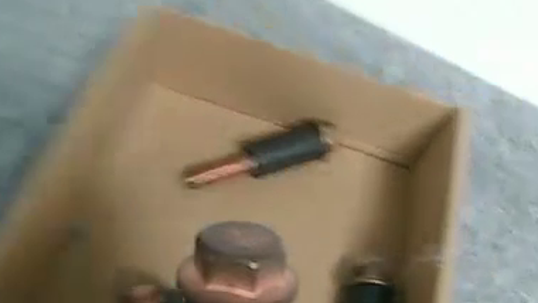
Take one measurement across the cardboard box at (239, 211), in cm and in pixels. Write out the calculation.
Real span ≈ 15.3 cm
Opposite edges: (28, 178), (453, 245)
Span in pixels = √((453 - 28)² + (245 - 178)²) = 430 px
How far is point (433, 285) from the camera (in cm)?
22.9
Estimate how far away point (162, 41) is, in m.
0.286
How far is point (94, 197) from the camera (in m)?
0.273
